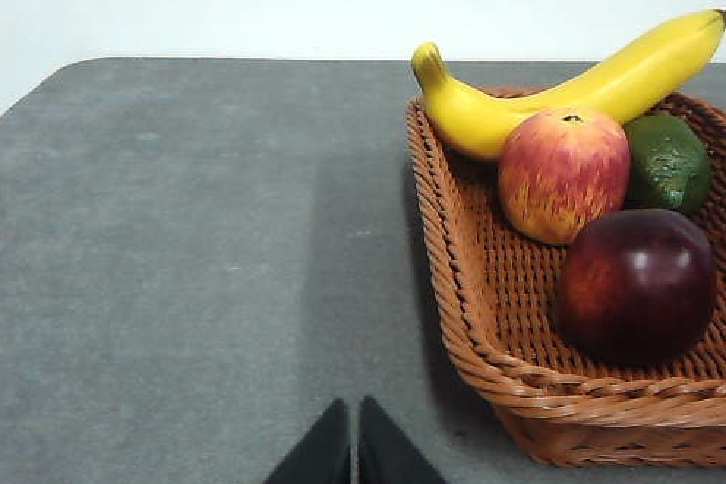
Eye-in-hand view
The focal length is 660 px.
Q: Planning a pinch grasp on the red-and-yellow apple near <564, 173>: how wide is it in inches? Leave out the unit.
A: 2.6
Q: Compare the depth of the dark green fruit near <669, 163> and the plum near <638, 284>. Which is farther?
A: dark green fruit
Q: Estimate the camera's range to the red-and-yellow apple near <564, 173>. Report lengths in inches. Leave out the unit.
A: 13.4
Q: Which of the banana near <580, 89> or the brown wicker basket near <460, 272> is the shorter distance from the camera?
A: brown wicker basket
